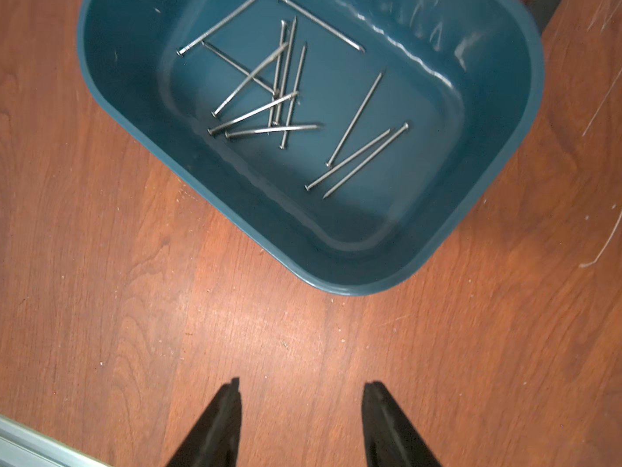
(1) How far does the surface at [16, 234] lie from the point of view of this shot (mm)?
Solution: 258 mm
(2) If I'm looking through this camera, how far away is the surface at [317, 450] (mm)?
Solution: 231 mm
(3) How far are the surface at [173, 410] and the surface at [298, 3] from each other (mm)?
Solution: 312 mm
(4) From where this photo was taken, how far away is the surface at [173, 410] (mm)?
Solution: 248 mm
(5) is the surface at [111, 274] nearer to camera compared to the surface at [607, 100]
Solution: no
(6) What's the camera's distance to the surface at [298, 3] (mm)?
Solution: 207 mm
